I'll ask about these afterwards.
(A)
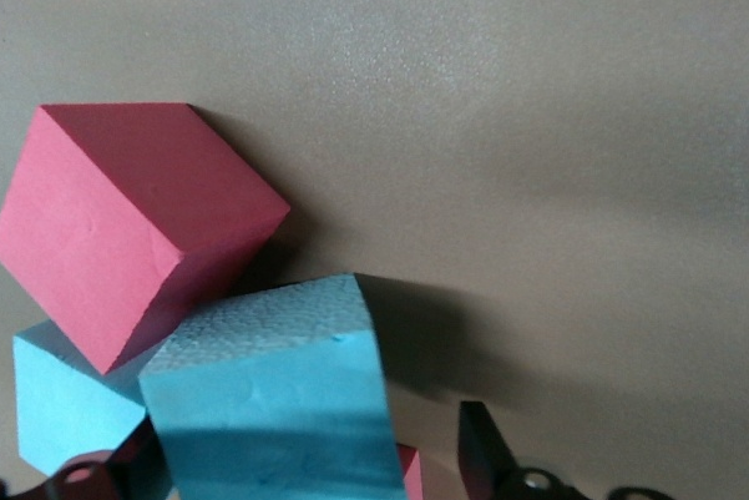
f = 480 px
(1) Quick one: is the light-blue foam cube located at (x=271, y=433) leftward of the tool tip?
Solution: yes
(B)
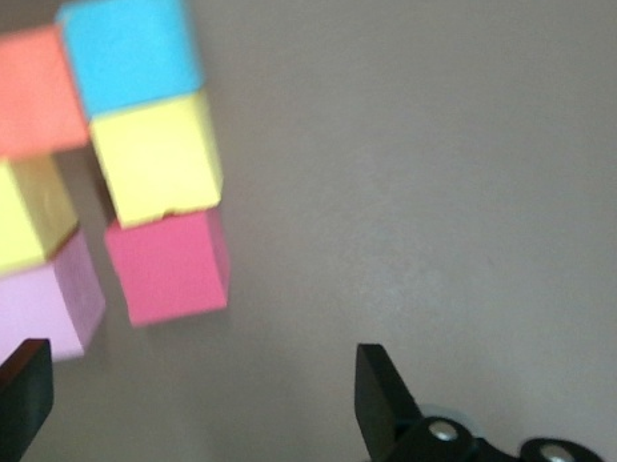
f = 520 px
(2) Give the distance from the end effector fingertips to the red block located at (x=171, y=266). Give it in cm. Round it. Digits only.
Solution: 14
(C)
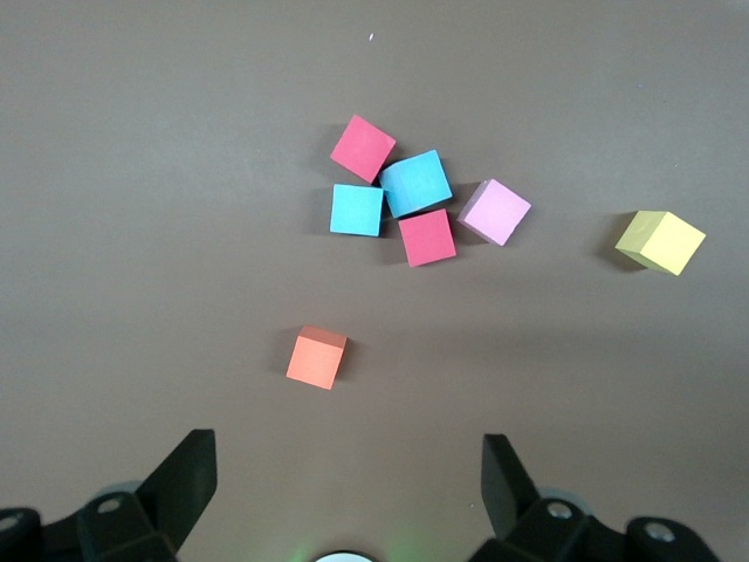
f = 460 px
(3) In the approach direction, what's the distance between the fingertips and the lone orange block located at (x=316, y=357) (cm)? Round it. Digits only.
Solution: 43
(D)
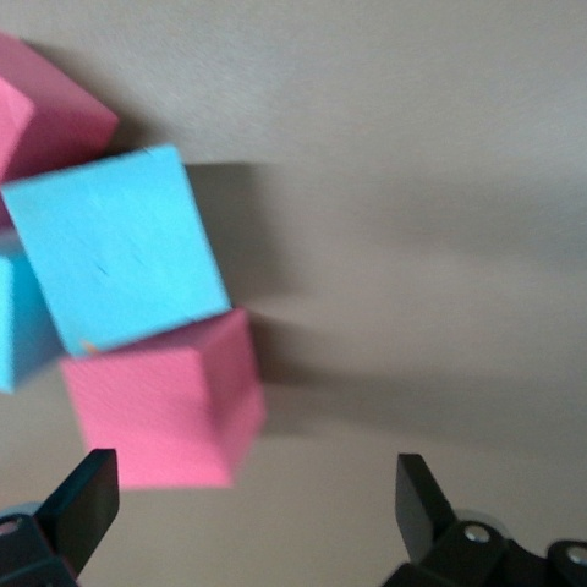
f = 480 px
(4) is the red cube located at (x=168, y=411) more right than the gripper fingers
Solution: no
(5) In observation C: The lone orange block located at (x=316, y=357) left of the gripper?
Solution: yes
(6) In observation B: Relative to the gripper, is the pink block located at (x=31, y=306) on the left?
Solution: yes
